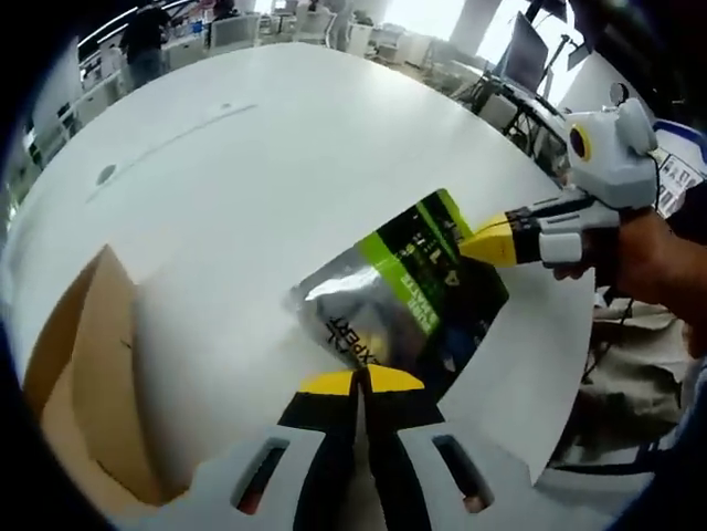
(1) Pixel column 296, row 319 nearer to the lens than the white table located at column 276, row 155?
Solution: yes
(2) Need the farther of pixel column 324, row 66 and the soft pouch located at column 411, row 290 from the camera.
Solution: pixel column 324, row 66
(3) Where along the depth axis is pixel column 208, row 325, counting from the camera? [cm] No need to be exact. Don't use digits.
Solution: twelve centimetres
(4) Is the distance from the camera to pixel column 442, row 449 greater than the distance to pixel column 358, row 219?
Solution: no
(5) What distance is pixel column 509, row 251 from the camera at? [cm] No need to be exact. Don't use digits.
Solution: fourteen centimetres
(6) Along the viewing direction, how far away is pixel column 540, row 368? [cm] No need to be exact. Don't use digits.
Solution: sixteen centimetres
